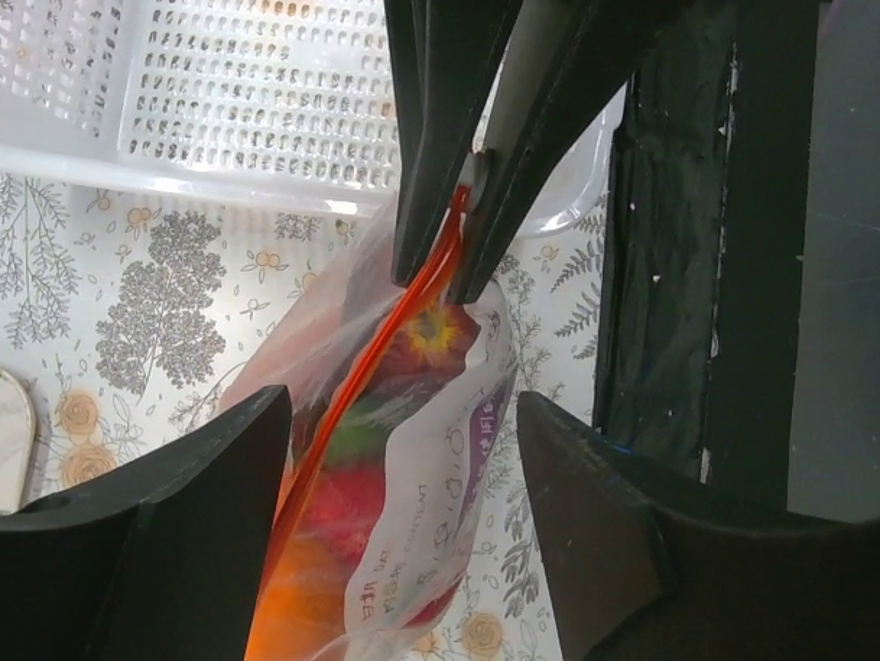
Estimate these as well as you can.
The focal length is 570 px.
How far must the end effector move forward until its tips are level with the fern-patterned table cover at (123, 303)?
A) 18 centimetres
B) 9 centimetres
A
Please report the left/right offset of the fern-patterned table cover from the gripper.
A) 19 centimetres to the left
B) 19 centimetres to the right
A
